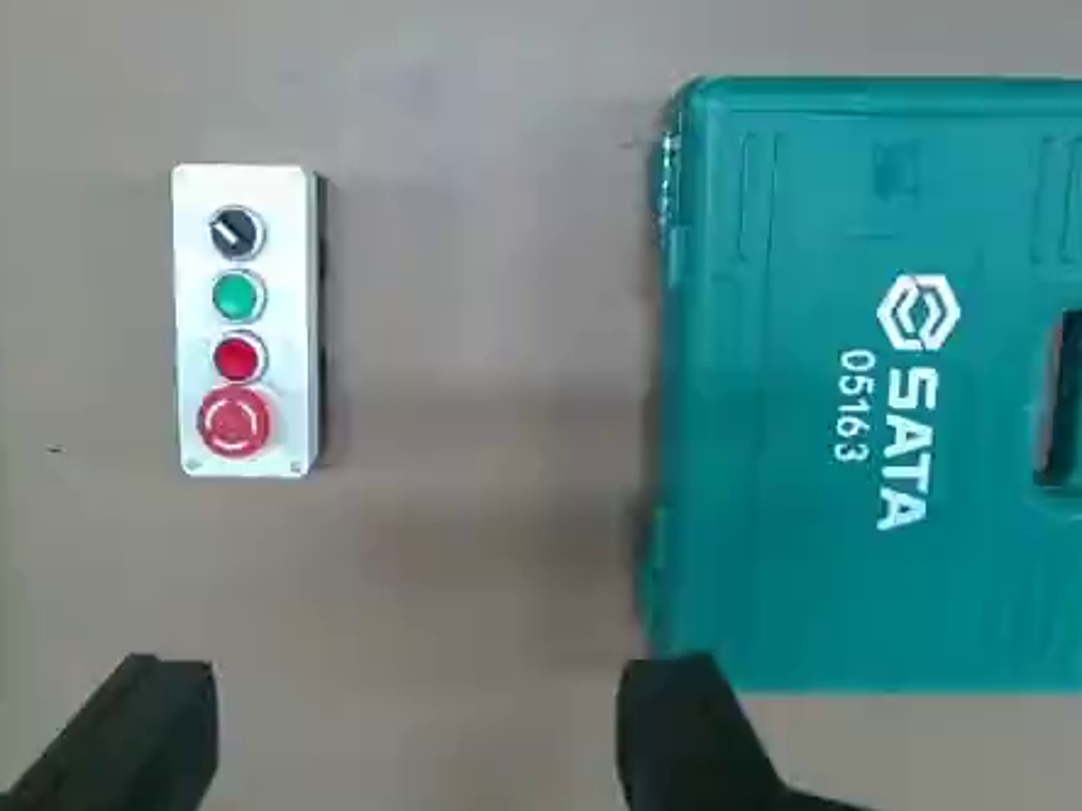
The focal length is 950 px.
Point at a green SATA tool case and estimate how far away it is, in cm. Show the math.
Pixel: (902, 262)
Edges: (889, 687), (908, 79)
Size in the image = √((908 - 889)² + (687 - 79)²) = 608 px
True size ≈ 33.5 cm
Distance = focal length × true size / size in the image = 950 × 33.5 / 608 = 52.3 cm
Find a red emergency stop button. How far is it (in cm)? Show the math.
Pixel: (235, 414)
Edges: (234, 387), (234, 458)
Size in the image = 458 - 387 = 71 px
True size ≈ 3.8 cm
Distance = focal length × true size / size in the image = 950 × 3.8 / 71 = 50.8 cm
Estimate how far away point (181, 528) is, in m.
0.599
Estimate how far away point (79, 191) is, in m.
0.562
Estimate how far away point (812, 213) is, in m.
0.491
